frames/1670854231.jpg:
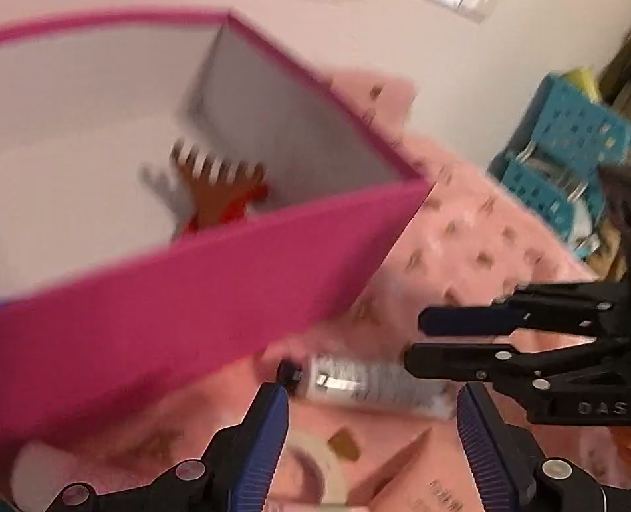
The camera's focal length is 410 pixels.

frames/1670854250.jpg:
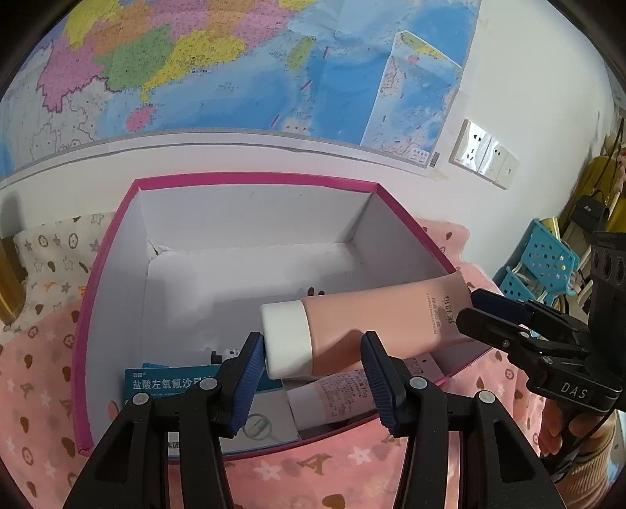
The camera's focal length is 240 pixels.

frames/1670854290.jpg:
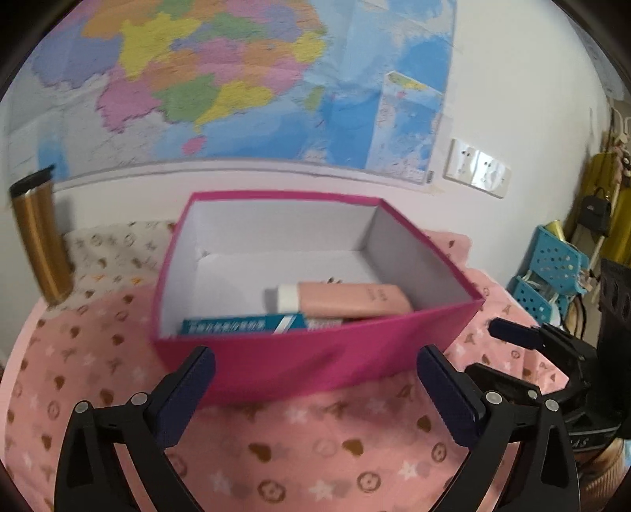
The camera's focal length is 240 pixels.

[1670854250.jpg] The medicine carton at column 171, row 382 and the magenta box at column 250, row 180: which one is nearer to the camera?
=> The medicine carton
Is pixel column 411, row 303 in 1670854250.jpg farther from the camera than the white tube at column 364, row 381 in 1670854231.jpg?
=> Nope
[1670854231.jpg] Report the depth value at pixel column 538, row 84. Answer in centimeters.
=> Roughly 72.2 cm
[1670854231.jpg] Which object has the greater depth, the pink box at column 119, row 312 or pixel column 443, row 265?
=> Pixel column 443, row 265
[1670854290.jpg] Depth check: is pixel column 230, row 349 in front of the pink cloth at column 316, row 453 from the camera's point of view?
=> Yep
